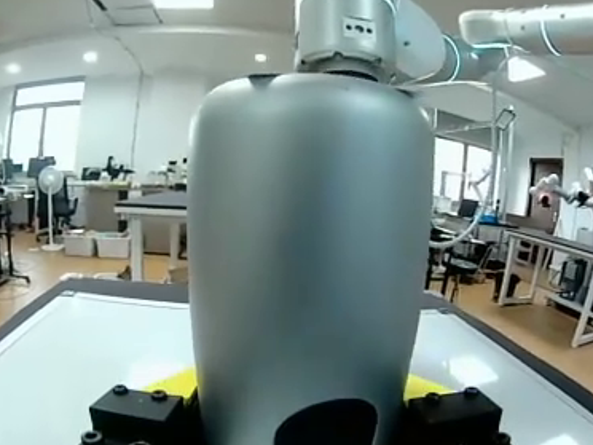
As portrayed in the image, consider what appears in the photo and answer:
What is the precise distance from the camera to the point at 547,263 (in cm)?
452.6

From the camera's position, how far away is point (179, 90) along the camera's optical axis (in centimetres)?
462.0

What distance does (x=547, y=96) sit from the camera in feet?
11.726

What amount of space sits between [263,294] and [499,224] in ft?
13.759

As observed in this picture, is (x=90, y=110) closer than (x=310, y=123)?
No

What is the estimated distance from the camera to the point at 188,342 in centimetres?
32.5

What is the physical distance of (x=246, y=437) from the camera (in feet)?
0.224

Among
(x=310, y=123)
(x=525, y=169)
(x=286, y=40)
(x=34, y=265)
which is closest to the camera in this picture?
(x=310, y=123)

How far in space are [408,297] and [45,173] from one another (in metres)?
4.362

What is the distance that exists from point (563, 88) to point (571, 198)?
5.886ft

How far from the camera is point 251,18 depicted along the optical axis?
306.9cm

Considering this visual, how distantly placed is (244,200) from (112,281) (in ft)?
1.633

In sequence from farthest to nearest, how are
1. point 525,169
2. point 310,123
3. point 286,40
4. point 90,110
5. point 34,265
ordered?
point 525,169 → point 90,110 → point 286,40 → point 34,265 → point 310,123

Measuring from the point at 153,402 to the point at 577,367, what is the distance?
259.3cm

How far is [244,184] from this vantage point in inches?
2.57

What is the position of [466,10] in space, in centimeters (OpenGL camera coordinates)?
(147.0, 190.7, -226.5)

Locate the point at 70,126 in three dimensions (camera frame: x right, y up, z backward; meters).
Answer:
(-3.660, 1.633, -4.455)

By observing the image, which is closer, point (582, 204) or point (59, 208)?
point (582, 204)

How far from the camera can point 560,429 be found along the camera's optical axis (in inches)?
7.21

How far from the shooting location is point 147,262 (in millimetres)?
3148

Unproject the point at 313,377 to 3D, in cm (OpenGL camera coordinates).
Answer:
(0.3, -3.2, -6.5)

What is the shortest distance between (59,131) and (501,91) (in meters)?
6.859

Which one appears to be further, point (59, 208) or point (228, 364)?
point (59, 208)
